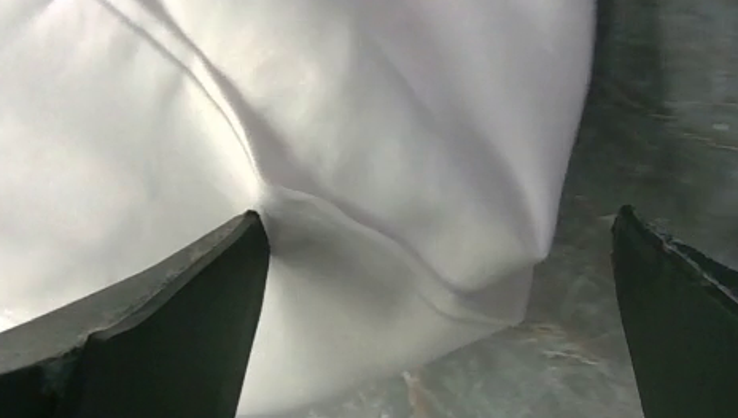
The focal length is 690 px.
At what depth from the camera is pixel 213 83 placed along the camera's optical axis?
0.453 feet

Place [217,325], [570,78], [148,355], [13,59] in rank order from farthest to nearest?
[570,78]
[13,59]
[217,325]
[148,355]

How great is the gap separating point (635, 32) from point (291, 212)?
111 millimetres

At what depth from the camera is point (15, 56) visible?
143mm

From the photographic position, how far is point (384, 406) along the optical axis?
238 mm

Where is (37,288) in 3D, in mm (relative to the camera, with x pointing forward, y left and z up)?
(163, 73, -17)

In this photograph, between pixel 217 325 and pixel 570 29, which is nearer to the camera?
pixel 217 325

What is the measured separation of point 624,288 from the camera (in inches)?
5.47

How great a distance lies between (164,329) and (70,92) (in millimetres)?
68

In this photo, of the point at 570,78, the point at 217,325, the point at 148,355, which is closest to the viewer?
the point at 148,355

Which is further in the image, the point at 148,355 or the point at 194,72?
the point at 194,72

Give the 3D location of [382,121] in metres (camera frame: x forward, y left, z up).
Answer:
(0.139, -0.003, 0.018)

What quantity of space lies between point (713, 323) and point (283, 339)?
10.4 centimetres

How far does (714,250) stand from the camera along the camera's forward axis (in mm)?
177

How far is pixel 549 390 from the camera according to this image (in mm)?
205

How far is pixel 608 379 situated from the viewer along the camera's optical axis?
0.640ft

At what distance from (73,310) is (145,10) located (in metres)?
0.064

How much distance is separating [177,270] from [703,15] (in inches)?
5.86

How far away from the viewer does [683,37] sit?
0.584 ft

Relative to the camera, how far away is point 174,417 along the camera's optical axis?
10.6 centimetres

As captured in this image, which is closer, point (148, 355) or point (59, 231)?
point (148, 355)

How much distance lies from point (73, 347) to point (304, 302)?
8.3 centimetres

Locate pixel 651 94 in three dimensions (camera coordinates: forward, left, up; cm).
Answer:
(18.4, -7.9, 3.2)
